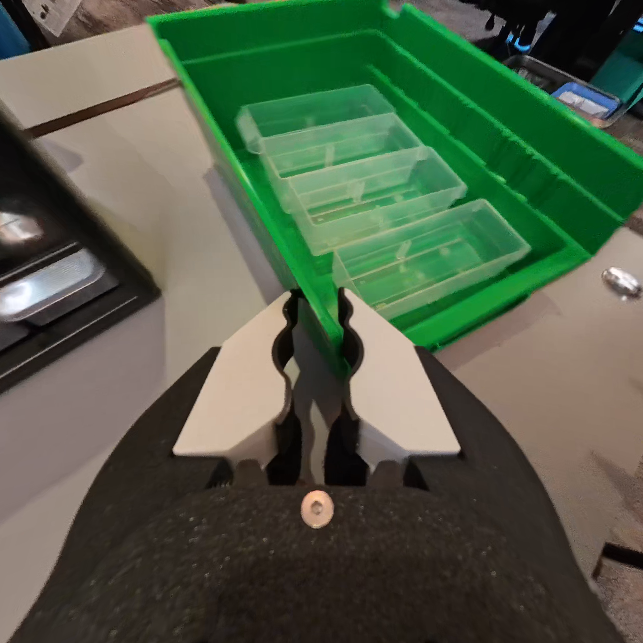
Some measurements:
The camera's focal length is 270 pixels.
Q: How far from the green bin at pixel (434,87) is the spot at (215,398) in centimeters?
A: 30.1 cm
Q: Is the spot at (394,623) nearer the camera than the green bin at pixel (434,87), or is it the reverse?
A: the spot at (394,623)
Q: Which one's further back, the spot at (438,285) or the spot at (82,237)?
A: the spot at (438,285)
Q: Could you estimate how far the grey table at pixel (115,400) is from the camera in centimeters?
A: 18.0 cm
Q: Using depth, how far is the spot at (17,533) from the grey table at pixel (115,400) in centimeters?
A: 7.7 cm
